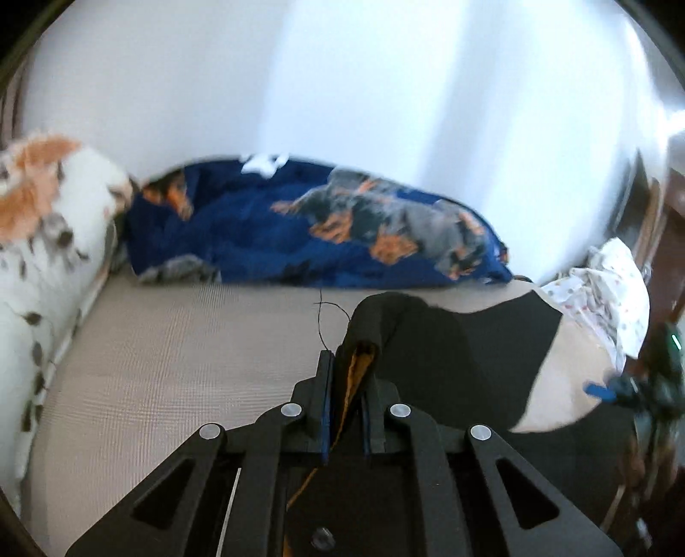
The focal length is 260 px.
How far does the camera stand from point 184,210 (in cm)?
34.6

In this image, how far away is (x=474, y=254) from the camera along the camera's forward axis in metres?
0.506

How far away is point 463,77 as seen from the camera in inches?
16.44

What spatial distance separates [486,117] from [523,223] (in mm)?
399

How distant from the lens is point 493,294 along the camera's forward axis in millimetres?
568

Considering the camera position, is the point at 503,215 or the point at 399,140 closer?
the point at 399,140

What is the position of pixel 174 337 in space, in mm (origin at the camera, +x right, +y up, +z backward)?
(-202, -58, -265)

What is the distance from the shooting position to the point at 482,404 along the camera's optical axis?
266 mm

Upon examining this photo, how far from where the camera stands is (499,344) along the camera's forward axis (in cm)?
39.1

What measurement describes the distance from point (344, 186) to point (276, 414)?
0.451 metres

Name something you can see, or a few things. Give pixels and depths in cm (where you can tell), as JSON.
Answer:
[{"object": "pale patterned cloth", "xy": [608, 295]}, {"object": "navy dog-print blanket", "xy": [308, 226], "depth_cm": 38.4}, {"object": "beige mattress", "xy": [171, 351], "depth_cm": 24.9}, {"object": "white spotted blanket", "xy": [52, 240]}]

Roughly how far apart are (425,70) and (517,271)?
773 mm

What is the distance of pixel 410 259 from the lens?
0.448 meters

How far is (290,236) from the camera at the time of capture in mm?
375

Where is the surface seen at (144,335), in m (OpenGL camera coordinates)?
(-0.243, -0.057, -0.251)

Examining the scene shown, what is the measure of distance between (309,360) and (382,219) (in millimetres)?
264

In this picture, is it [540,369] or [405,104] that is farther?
[405,104]
